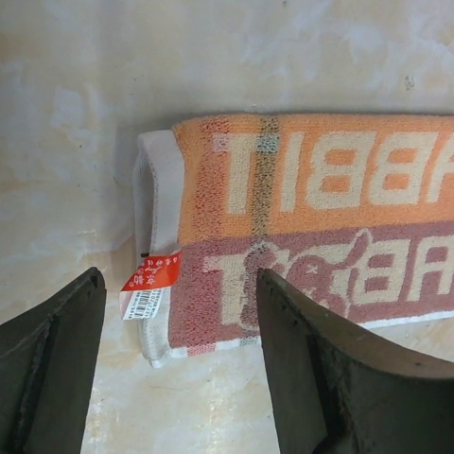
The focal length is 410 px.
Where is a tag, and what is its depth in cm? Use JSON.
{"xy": [147, 288], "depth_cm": 18.8}
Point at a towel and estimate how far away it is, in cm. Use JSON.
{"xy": [402, 210], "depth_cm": 23.8}
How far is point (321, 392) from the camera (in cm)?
8.1
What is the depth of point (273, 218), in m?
0.22
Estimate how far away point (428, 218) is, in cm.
24.4
